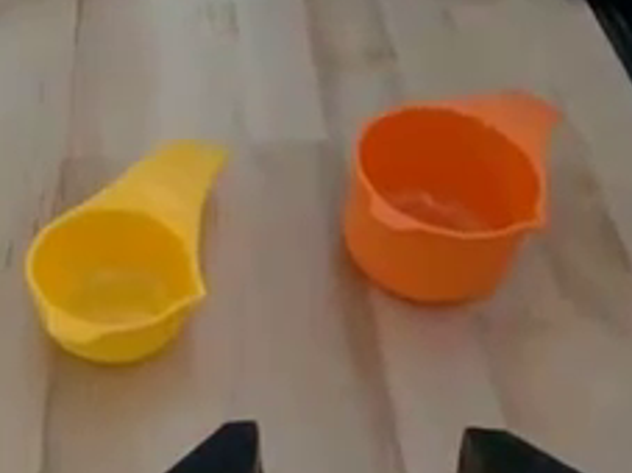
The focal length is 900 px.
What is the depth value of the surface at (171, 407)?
35.0 cm.
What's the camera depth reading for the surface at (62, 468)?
32.3 cm.
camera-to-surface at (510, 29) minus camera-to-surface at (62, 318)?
26.0 cm.
